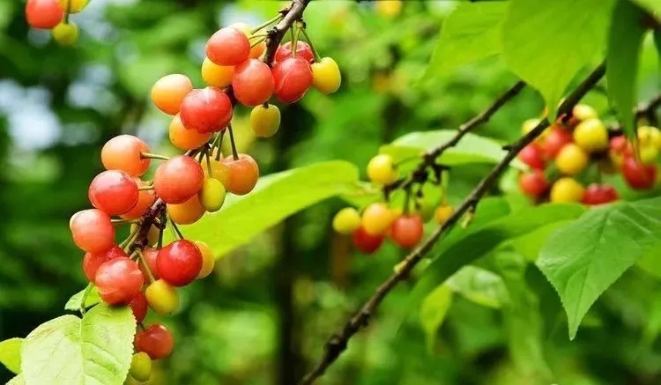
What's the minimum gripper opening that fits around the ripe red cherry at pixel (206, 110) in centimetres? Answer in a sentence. The ripe red cherry at pixel (206, 110) is approximately 1.5 cm in width.
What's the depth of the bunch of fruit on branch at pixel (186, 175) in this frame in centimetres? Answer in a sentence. Seen from the camera, the bunch of fruit on branch at pixel (186, 175) lies at a depth of 36.1 cm.
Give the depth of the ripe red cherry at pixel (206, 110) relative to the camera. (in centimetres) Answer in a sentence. The camera is separated from the ripe red cherry at pixel (206, 110) by 36.1 cm.
